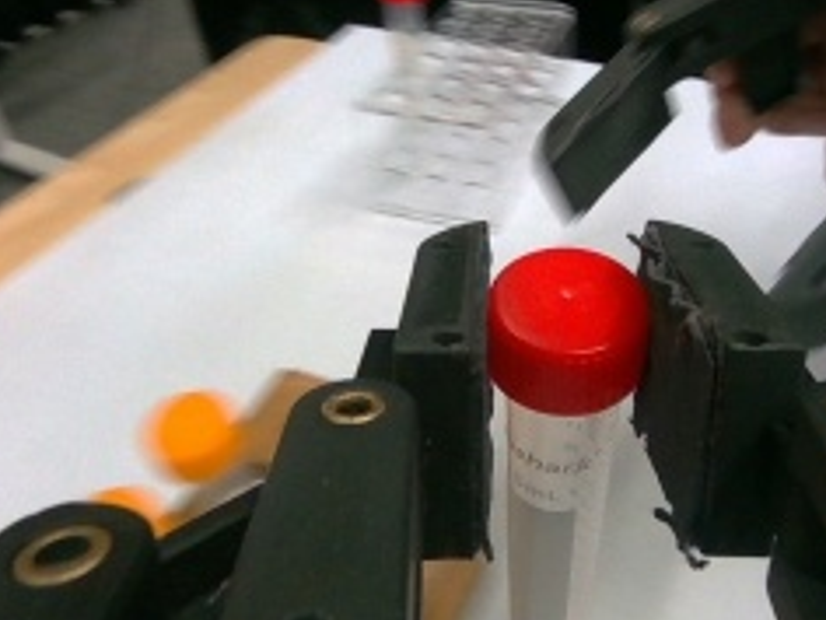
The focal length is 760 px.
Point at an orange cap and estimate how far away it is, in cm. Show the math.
Location: (197, 446)
Endpoints: (173, 397), (214, 478)
Apparent size = √((214 − 173)² + (478 − 397)²) = 91 px
Actual size ≈ 2.3 cm
Depth = focal length × actual size ÷ apparent size = 760 × 2.3 ÷ 91 = 19.2 cm
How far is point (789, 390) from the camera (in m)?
0.07
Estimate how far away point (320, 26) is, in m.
1.45
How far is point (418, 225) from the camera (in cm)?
44.7
